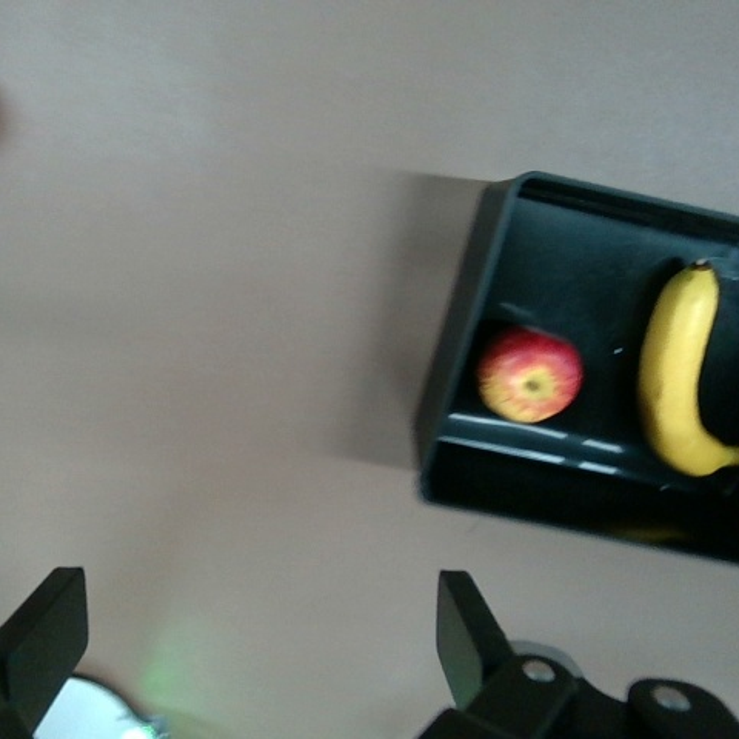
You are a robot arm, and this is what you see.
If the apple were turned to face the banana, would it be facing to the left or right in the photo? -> right
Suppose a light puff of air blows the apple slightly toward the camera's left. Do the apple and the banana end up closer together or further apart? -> further apart
